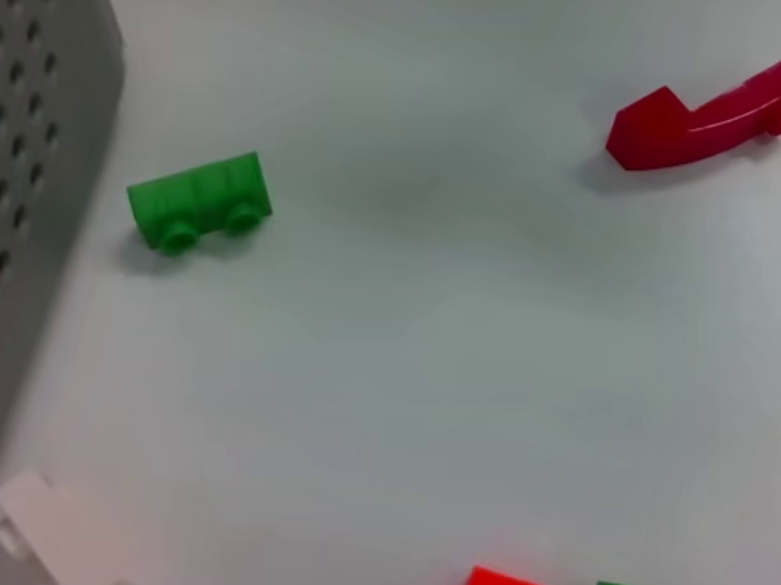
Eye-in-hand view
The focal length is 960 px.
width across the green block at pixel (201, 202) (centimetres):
1.7
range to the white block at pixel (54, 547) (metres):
0.191
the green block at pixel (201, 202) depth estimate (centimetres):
22.5
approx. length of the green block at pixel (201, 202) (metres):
0.031
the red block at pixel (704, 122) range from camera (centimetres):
23.6
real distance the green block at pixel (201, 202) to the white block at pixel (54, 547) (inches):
3.2
